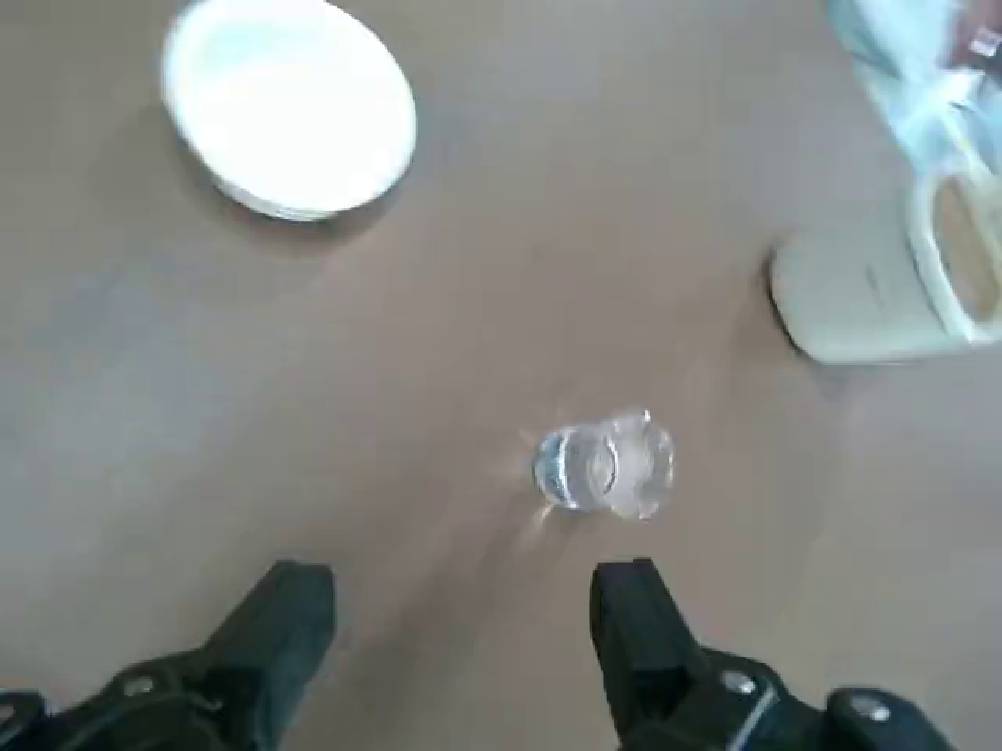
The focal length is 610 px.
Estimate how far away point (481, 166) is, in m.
0.406
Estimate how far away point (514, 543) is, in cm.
37.8
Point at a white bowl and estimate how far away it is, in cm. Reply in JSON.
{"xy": [290, 100], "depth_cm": 34.6}
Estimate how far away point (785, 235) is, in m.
0.548
